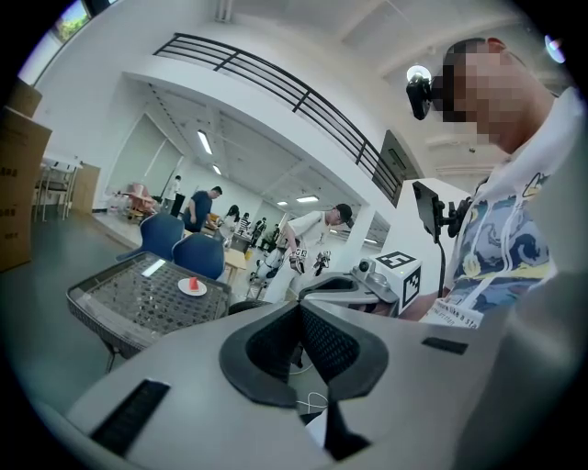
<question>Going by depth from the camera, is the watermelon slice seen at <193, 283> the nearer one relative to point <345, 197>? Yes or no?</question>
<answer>Yes.</answer>
